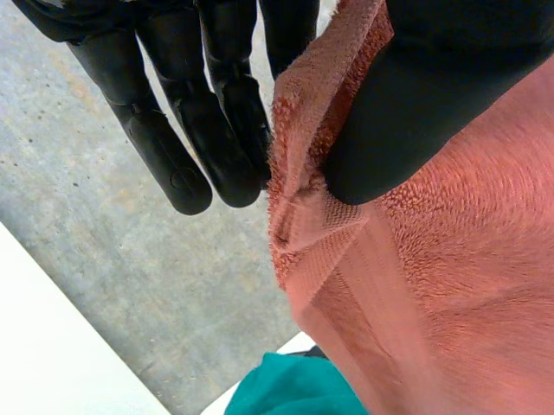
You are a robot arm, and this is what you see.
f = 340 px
how far apart pixel <232, 245> and pixel <311, 386>
(A) 0.17 m
(B) 0.30 m
(C) 0.09 m
B
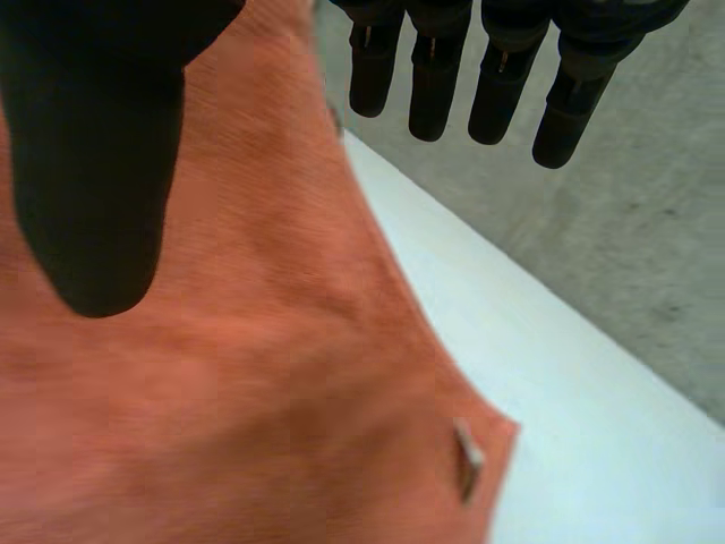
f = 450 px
how far apart pixel <707, 278> and the small label seen at <467, 459>
(A) 0.80 m
(B) 1.51 m
(C) 0.43 m
(D) 2.84 m
C
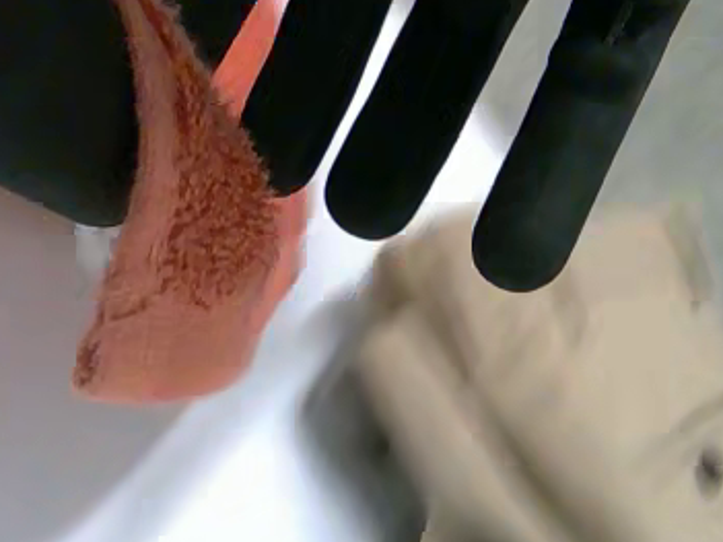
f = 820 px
how far apart pixel <330, 293> and pixel <645, 376>
(A) 0.52 m
(B) 0.14 m
(C) 0.21 m
(D) 0.33 m
B
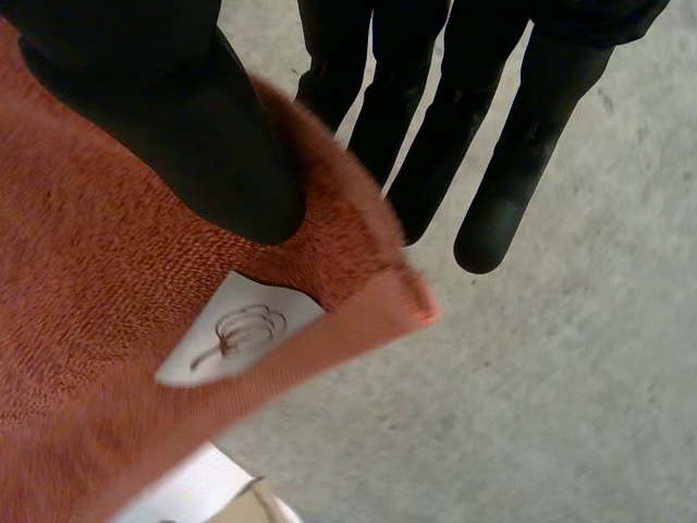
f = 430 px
how far apart pixel <582, 477> and pixel <596, 303>
(A) 2.21 m
(B) 0.58 m
(C) 0.29 m
(D) 1.13 m
C
